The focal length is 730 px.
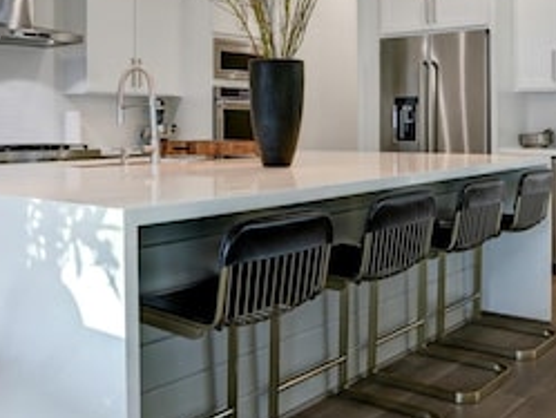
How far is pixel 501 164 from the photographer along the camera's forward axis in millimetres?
3086

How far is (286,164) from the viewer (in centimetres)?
283

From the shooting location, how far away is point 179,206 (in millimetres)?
1634

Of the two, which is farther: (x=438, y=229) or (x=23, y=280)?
(x=438, y=229)

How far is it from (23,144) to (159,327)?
3.55 m

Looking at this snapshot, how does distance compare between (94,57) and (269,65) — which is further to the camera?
(94,57)

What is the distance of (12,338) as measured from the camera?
6.20ft

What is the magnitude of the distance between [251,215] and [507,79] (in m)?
3.47

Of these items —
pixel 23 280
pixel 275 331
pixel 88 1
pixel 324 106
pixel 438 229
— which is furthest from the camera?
pixel 324 106

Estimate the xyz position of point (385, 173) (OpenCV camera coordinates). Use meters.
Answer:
(0.37, -0.13, 2.54)

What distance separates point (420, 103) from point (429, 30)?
1.78 ft

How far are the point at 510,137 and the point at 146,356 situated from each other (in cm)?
380

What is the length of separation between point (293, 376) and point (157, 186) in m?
1.03

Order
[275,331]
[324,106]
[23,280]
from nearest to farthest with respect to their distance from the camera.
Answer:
[23,280] → [275,331] → [324,106]

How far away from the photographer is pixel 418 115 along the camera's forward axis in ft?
17.6

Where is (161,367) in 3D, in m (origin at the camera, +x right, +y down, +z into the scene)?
(-0.34, 0.45, 2.20)

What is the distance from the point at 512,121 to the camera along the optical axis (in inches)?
208

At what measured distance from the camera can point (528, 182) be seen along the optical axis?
3.21 meters

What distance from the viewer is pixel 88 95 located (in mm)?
5380

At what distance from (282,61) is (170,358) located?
1.15m

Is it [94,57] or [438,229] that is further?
[94,57]

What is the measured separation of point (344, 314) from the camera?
8.96 feet

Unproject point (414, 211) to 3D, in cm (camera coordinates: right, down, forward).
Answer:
(45, 0, 249)
